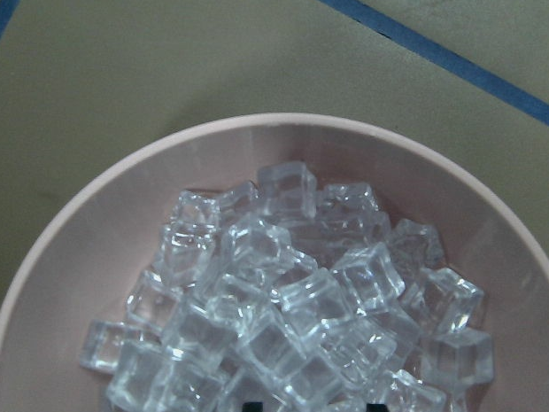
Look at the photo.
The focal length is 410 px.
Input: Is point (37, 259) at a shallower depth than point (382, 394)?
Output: Yes.
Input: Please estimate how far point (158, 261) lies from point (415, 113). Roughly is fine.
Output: 158 mm.
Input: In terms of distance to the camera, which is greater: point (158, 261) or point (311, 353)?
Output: Point (158, 261).
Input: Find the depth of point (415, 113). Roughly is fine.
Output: 226 mm.
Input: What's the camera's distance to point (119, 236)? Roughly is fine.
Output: 168 mm.
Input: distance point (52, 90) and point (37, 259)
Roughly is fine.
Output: 133 mm.
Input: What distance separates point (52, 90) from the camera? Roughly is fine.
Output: 230 mm.
